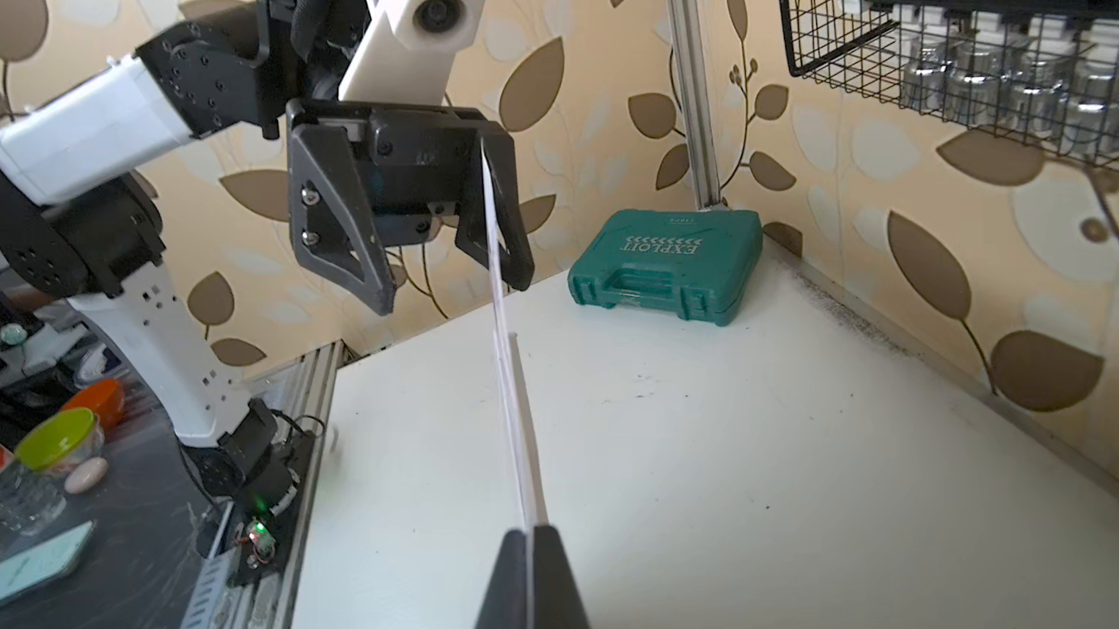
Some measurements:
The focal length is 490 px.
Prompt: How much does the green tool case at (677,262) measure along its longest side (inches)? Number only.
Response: 9.4

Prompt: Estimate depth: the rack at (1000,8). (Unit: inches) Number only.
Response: 7.7

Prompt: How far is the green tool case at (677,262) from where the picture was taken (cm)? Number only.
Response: 68.0

